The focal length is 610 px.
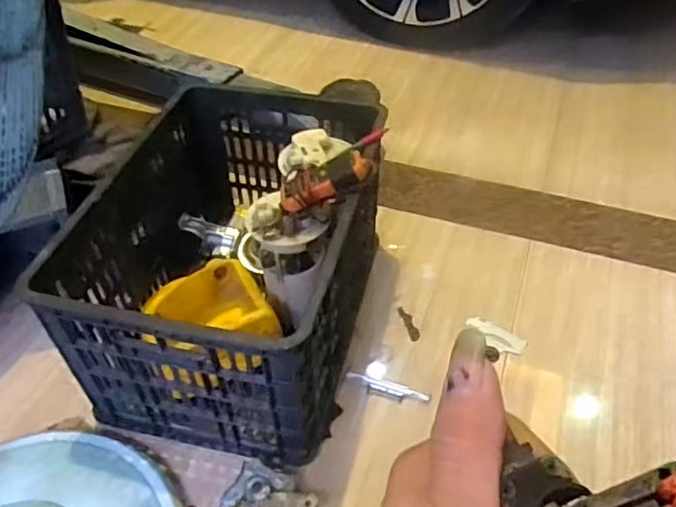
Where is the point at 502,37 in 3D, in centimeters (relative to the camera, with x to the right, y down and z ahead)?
(41.5, -54.4, 152.5)

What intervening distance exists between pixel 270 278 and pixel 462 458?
0.687 metres

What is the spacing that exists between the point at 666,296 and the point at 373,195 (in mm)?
505

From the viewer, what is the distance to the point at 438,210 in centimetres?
116.9

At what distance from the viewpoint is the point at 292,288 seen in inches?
34.23

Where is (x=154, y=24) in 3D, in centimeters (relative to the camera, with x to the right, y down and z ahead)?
(-52.0, -65.2, 173.4)

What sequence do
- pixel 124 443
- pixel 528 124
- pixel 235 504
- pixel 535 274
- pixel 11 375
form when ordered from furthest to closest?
pixel 528 124 → pixel 535 274 → pixel 11 375 → pixel 124 443 → pixel 235 504

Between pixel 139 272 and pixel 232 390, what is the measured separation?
0.282 metres

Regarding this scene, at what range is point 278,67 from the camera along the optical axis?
4.951 ft

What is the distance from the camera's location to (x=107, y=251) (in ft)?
2.676

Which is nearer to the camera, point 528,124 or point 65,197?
point 65,197

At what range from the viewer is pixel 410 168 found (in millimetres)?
1276

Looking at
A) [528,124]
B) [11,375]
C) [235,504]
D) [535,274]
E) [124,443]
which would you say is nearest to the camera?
[235,504]

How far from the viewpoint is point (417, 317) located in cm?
97.9

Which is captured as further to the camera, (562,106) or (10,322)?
(562,106)

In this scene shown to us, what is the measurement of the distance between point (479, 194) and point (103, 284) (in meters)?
0.722

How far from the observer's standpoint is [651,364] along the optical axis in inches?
35.74

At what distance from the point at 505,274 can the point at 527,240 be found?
0.322ft

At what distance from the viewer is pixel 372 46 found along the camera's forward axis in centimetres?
163.4

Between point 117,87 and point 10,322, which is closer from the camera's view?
point 10,322

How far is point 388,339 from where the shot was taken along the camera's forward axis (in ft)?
3.125

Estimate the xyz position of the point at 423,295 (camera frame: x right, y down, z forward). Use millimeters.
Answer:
(143, 70, 1015)
